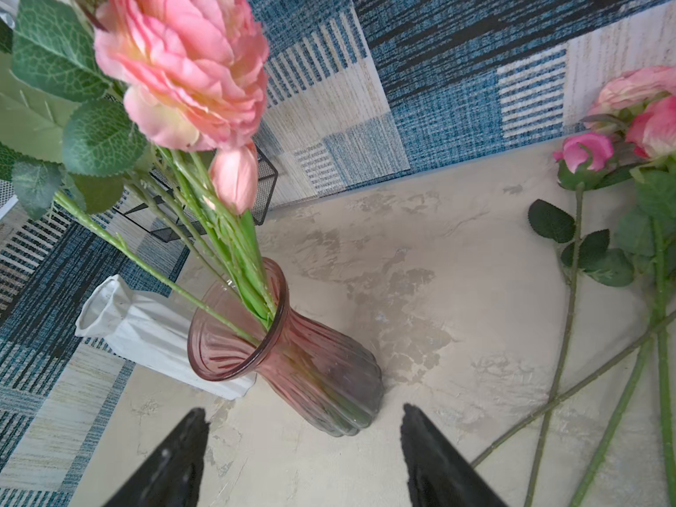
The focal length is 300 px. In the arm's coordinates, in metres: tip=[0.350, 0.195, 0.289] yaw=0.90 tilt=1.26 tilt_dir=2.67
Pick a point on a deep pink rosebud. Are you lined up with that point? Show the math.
Deep pink rosebud: at (234, 168)
Where the gripper would land if lowered vertically: (459, 502)
Offset right in the picture ~ -0.027 m
Offset up in the picture ~ 0.126 m
Picture right, in the arm's axes = (cos(yaw), sin(yaw)) = (cos(0.90), sin(0.90)) = (0.622, 0.783)
Picture up, in the arm's axes = (-sin(yaw), cos(yaw)) = (-0.783, 0.622)
Move = offset right * picture right + offset up * picture up = -0.027 * (0.622, 0.783) + 0.126 * (-0.783, 0.622) = (-0.115, 0.057) m
New position = tip + move = (0.350, 0.195) + (-0.115, 0.057) = (0.235, 0.252) m
Distance to move = sqrt((-0.115)**2 + 0.057**2) = 0.128 m
Lined up (within 0.02 m)? 0.128 >= 0.02, so no
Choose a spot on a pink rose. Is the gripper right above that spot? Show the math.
Pink rose: at (187, 50)
Where the gripper would land if lowered vertically: (459, 502)
Offset right in the picture ~ 0.002 m
Offset up in the picture ~ 0.102 m
Picture right, in the arm's axes = (cos(yaw), sin(yaw)) = (cos(0.90), sin(0.90)) = (0.622, 0.783)
Picture up, in the arm's axes = (-sin(yaw), cos(yaw)) = (-0.783, 0.622)
Move = offset right * picture right + offset up * picture up = 0.002 * (0.622, 0.783) + 0.102 * (-0.783, 0.622) = (-0.079, 0.065) m
New position = tip + move = (0.350, 0.195) + (-0.079, 0.065) = (0.271, 0.260) m
Distance to move = sqrt((-0.079)**2 + 0.065**2) = 0.102 m
Lined up (within 0.02 m)? 0.102 >= 0.02, so no
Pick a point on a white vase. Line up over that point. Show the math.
White vase: at (126, 316)
Where the gripper would land if lowered vertically: (459, 502)
Offset right in the picture ~ -0.255 m
Offset up in the picture ~ 0.150 m
Picture right, in the arm's axes = (cos(yaw), sin(yaw)) = (cos(0.90), sin(0.90)) = (0.622, 0.783)
Picture up, in the arm's axes = (-sin(yaw), cos(yaw)) = (-0.783, 0.622)
Move = offset right * picture right + offset up * picture up = -0.255 * (0.622, 0.783) + 0.150 * (-0.783, 0.622) = (-0.276, -0.106) m
New position = tip + move = (0.350, 0.195) + (-0.276, -0.106) = (0.074, 0.089) m
Distance to move = sqrt((-0.276)**2 + (-0.106)**2) = 0.296 m
Lined up before moving (within 0.02 m)? 0.296 >= 0.02, so no
